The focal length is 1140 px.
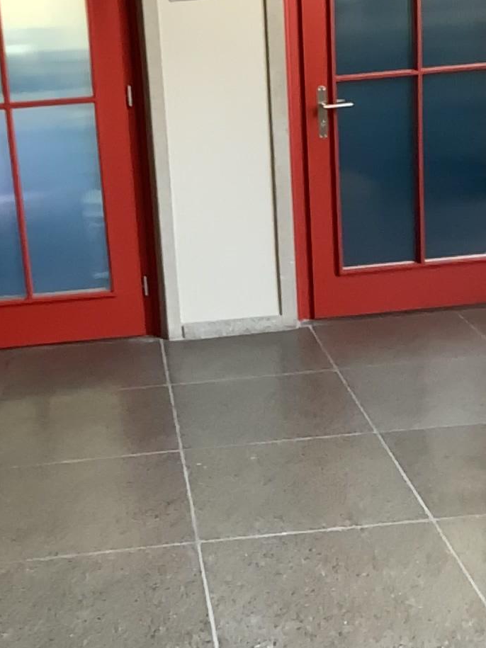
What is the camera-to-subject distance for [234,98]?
4.91 m

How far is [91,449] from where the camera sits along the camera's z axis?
156 inches

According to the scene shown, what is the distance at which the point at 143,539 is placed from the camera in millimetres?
3316

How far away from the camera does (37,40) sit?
15.8ft

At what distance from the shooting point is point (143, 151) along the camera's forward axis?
16.2 feet

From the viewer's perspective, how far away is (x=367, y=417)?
13.6 ft

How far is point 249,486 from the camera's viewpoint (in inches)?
143

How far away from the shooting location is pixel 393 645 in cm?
275

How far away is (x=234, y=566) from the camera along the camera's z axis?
314 cm
